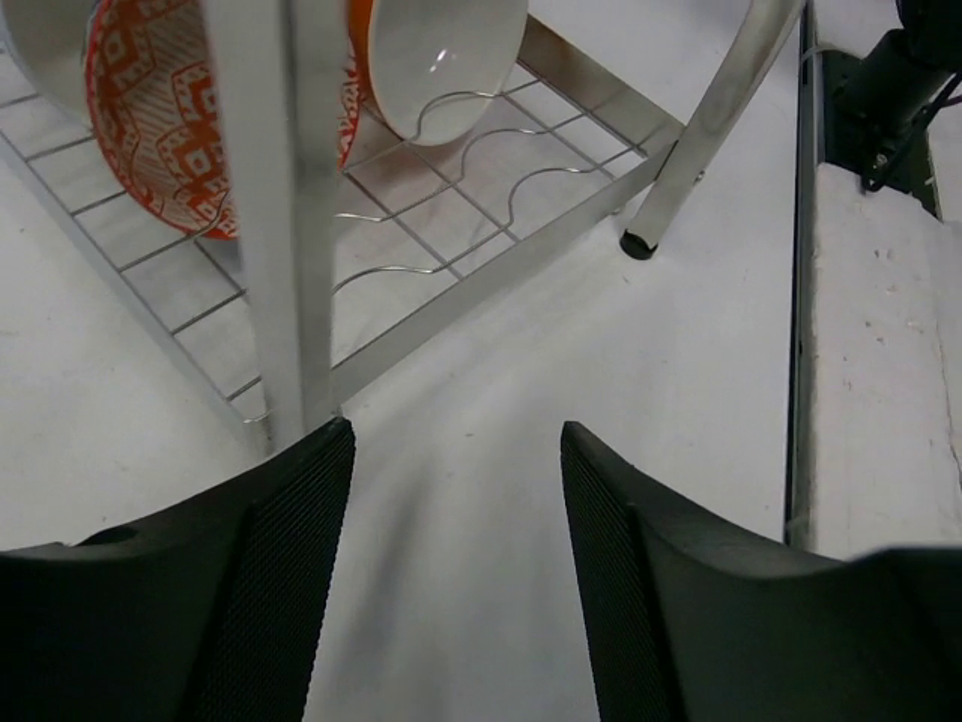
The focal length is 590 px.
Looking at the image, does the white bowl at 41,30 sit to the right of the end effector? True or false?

false

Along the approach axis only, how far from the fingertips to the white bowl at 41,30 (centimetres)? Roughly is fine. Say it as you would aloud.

eighteen centimetres

